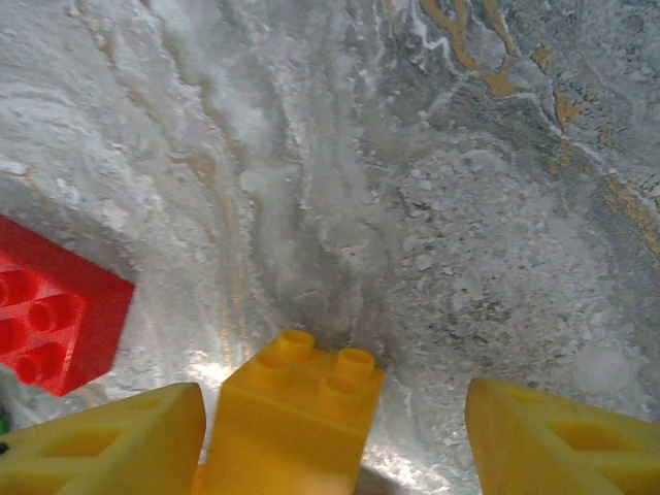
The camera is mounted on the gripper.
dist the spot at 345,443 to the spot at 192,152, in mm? 85 millimeters
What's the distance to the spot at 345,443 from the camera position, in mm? 77 millimeters
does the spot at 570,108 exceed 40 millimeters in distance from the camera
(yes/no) Yes
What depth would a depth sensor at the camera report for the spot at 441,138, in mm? 96 millimeters
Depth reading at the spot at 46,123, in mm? 125 millimeters
